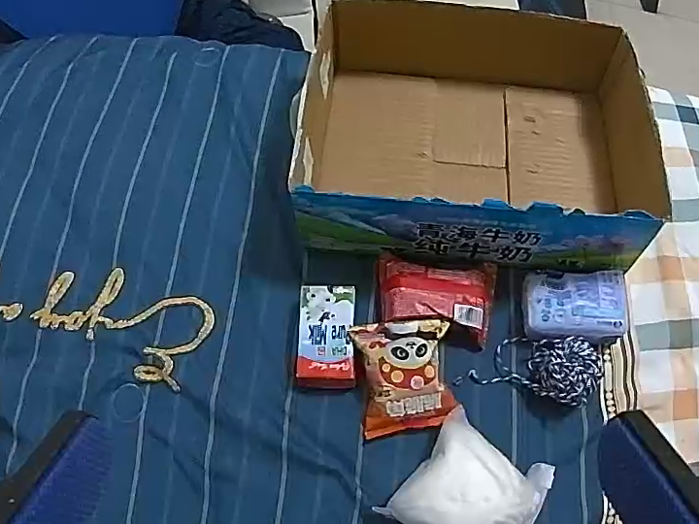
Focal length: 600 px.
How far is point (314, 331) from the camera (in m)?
0.512
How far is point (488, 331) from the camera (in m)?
0.537
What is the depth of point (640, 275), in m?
0.559
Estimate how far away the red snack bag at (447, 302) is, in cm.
54.6
